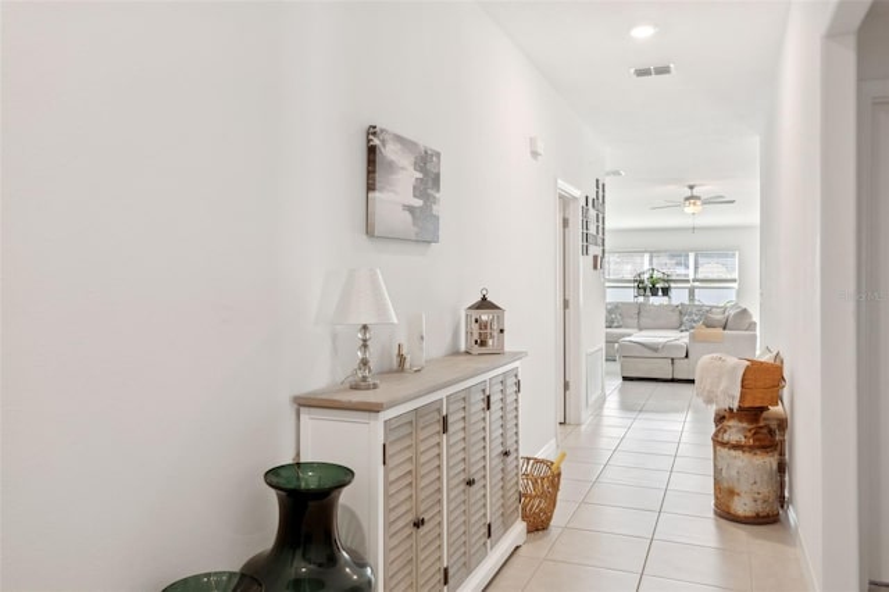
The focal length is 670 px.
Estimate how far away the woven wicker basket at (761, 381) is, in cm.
344.7
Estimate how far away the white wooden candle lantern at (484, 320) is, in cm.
325.0
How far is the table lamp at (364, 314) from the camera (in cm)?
211.1
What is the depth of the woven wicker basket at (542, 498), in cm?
335.2
